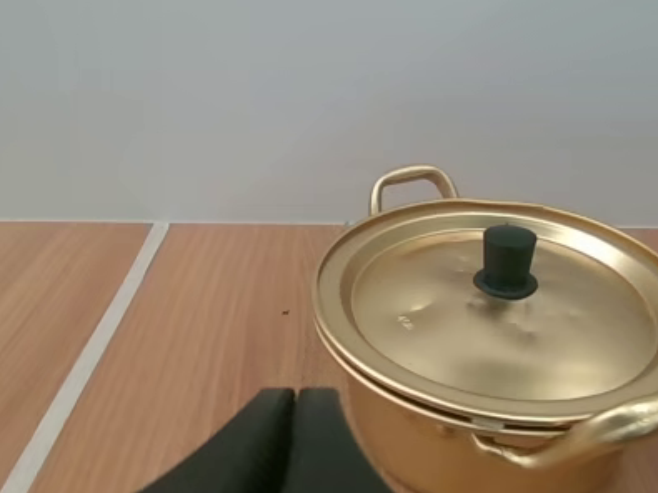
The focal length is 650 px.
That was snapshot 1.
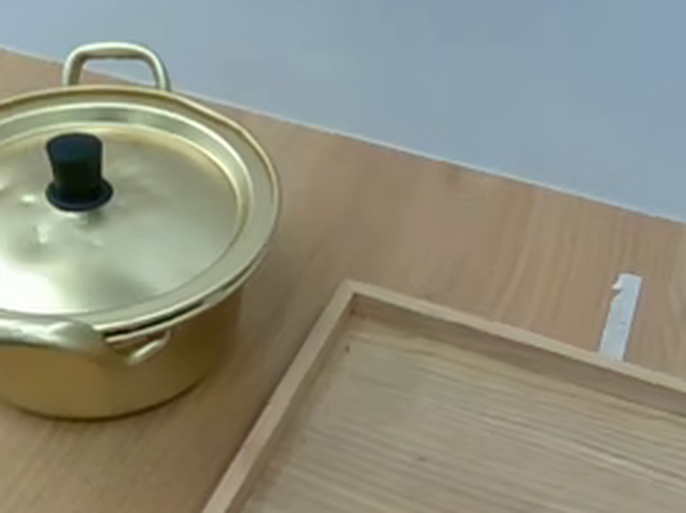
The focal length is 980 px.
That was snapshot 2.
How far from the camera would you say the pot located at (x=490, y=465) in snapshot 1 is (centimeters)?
23.8
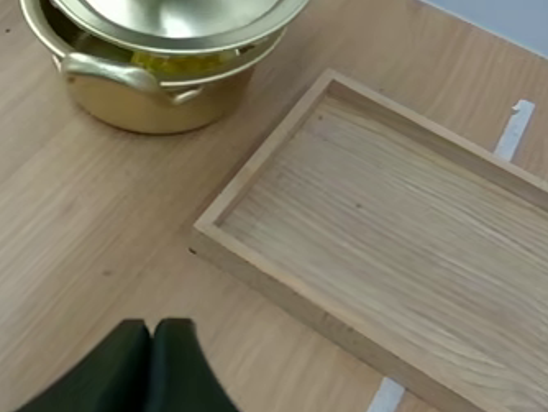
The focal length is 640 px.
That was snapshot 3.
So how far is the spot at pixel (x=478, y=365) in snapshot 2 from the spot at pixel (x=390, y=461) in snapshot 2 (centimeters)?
6.9
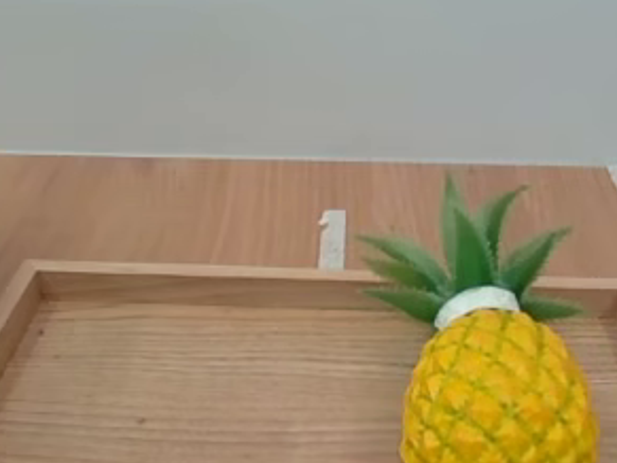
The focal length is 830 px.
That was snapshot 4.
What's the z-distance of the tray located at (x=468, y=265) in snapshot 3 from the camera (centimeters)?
37.9
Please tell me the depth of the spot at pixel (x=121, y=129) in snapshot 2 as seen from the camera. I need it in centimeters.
43.7
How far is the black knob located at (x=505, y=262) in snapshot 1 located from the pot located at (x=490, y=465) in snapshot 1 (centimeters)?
8.2
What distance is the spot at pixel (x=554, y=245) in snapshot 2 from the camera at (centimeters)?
51.5
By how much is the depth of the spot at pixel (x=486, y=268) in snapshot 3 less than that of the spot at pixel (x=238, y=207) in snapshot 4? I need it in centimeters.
6.2
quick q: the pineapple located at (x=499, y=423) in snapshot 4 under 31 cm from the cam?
yep
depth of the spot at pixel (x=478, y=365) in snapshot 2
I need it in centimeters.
43.6
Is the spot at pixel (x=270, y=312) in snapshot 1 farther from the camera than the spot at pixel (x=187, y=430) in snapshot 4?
yep
